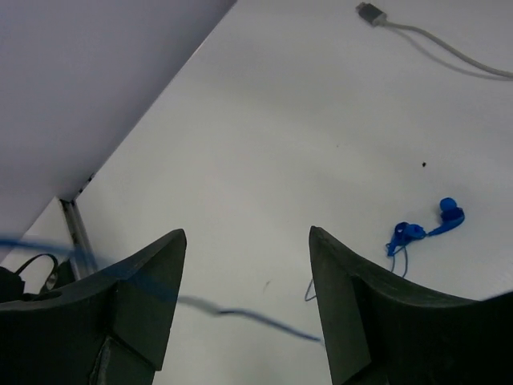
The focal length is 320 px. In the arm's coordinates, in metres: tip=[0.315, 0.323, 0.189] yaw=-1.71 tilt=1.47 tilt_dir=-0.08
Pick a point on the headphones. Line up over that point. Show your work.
Headphones: pixel (406, 233)
Spot straight below the gripper: (350, 306)
Offset right in the picture ≈ 0.059 m
Offset up in the picture ≈ 0.047 m
Picture right, in the arm's axes = (cos(yaw), sin(yaw)) = (cos(-1.71), sin(-1.71)) = (-0.139, -0.990)
Picture up, in the arm's axes = (-sin(yaw), cos(yaw)) = (0.990, -0.139)
Move = offset right × picture right + offset up × picture up = 0.059 × (-0.139, -0.990) + 0.047 × (0.990, -0.139) = (0.038, -0.065) m
Target = tip + move = (0.315, 0.323) + (0.038, -0.065) = (0.353, 0.258) m
Distance to move = √(0.038² + (-0.065)²) = 0.075 m
Lined up before the move (within 0.02 m)? 0.075 ≥ 0.02, so no
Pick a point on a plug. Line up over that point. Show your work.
Plug: pixel (373, 15)
Spot straight below the gripper: (350, 306)
Offset right in the picture ≈ 0.093 m
Offset up in the picture ≈ 0.322 m
Picture right, in the arm's axes = (cos(yaw), sin(yaw)) = (cos(-1.71), sin(-1.71)) = (-0.139, -0.990)
Picture up, in the arm's axes = (-sin(yaw), cos(yaw)) = (0.990, -0.139)
Move = offset right × picture right + offset up × picture up = 0.093 × (-0.139, -0.990) + 0.322 × (0.990, -0.139) = (0.306, -0.137) m
Target = tip + move = (0.315, 0.323) + (0.306, -0.137) = (0.621, 0.186) m
Distance to move = √(0.306² + (-0.137)²) = 0.335 m
Lined up before the move (within 0.02 m)? 0.335 ≥ 0.02, so no
